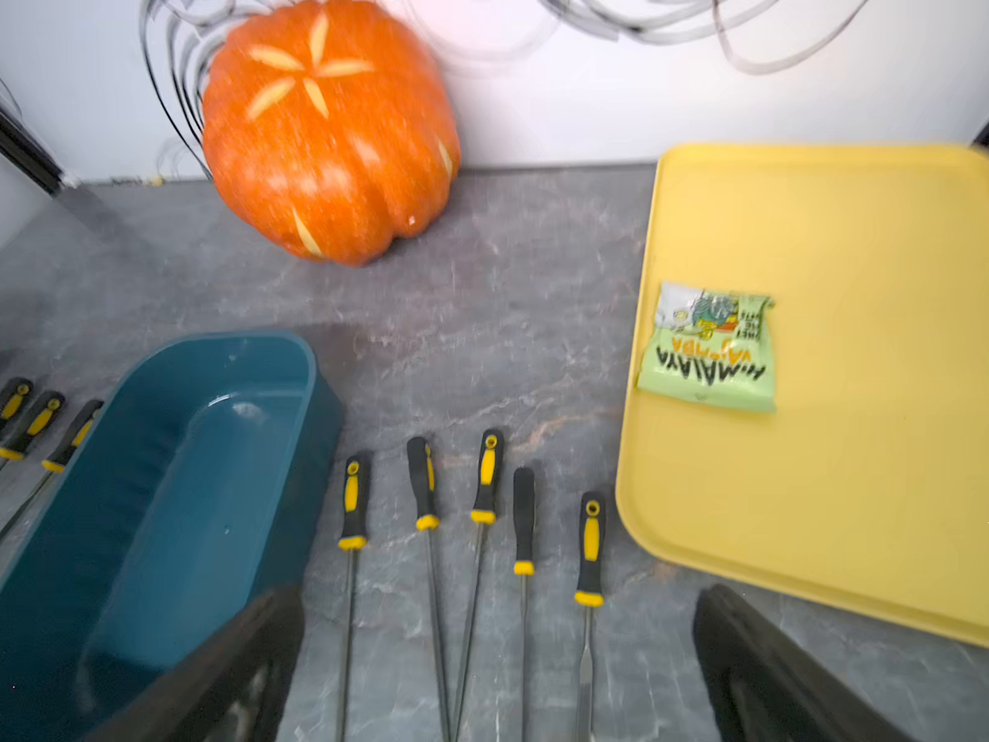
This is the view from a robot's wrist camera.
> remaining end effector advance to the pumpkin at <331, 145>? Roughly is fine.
roughly 30 cm
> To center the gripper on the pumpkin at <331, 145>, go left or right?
left
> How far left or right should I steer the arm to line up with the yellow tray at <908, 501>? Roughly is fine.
right by 24 cm
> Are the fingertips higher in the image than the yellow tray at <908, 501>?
no
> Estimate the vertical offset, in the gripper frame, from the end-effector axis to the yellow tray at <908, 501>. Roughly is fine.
down by 9 cm
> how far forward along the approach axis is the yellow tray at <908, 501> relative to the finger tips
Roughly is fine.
roughly 12 cm
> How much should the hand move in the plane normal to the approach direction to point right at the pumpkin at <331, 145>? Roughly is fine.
left by 13 cm, then up by 9 cm
